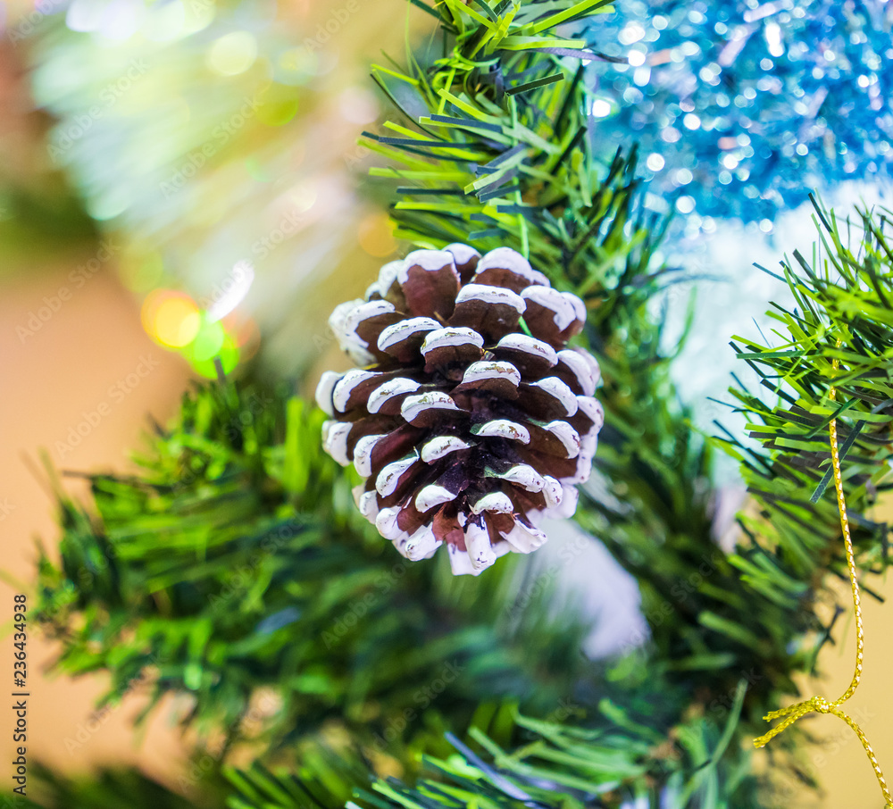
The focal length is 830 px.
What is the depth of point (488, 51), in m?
0.120
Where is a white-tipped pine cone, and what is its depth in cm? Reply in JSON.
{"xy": [463, 403], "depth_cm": 12.1}
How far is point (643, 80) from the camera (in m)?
0.150
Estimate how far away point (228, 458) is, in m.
0.161
